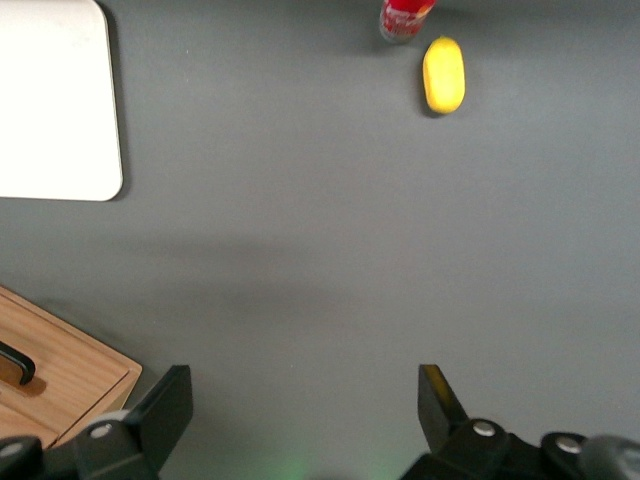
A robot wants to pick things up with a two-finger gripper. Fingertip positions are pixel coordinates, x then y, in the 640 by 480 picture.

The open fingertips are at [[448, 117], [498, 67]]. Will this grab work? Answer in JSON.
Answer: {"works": false, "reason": "slips"}

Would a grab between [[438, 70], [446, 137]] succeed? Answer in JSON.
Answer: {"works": false, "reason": "finger_hits_object"}

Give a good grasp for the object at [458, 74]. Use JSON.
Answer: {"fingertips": [[413, 81], [466, 75]]}

